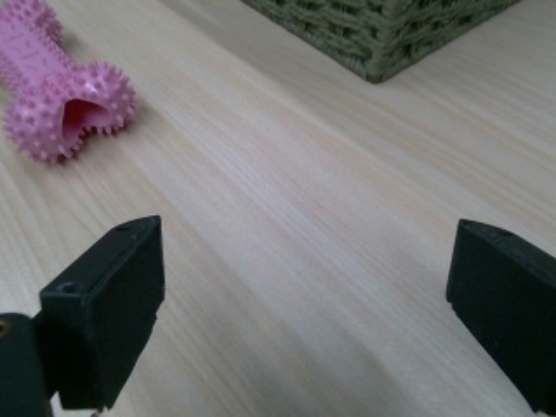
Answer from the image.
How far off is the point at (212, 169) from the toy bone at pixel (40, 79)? 8.8 cm
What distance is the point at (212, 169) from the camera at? 17.6 cm
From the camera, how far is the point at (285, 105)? 20.1 cm
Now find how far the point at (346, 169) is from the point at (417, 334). 7.8 cm
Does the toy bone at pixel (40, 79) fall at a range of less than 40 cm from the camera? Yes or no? yes
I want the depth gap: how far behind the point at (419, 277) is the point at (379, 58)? 5.3 cm
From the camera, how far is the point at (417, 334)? 13.5 cm
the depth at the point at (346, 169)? 17.7 cm
